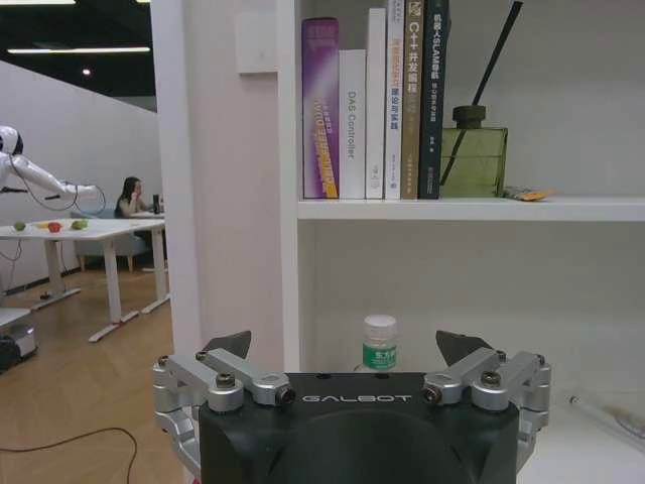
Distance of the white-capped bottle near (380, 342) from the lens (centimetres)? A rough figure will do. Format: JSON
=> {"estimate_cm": 47}
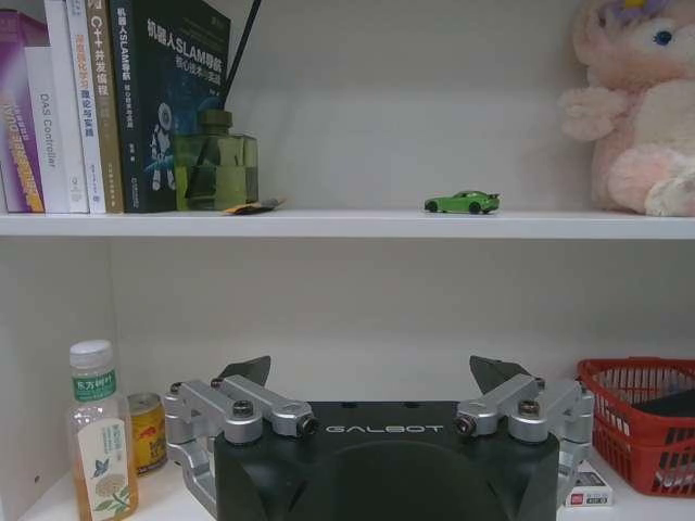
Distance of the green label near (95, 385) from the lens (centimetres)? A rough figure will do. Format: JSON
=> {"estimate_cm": 45}
